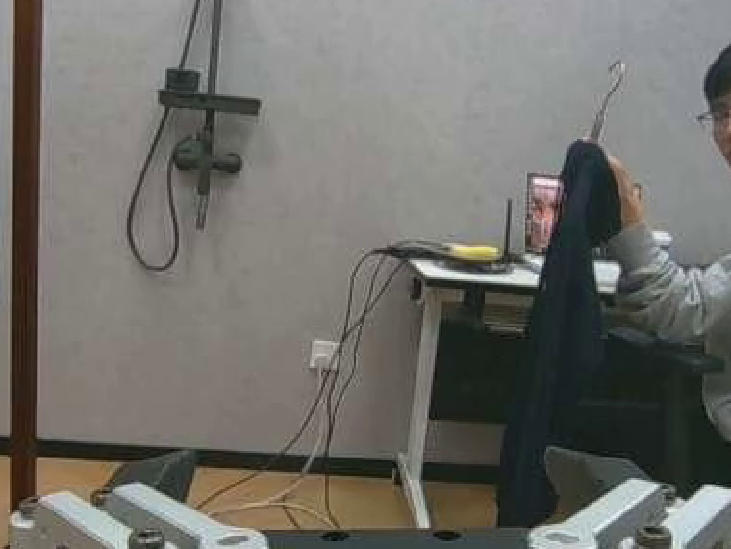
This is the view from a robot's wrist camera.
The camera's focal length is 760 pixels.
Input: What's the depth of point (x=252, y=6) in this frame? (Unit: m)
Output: around 2.12 m
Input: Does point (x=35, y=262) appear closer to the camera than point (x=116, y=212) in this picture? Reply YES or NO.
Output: YES
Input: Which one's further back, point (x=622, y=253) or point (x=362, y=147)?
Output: point (x=362, y=147)
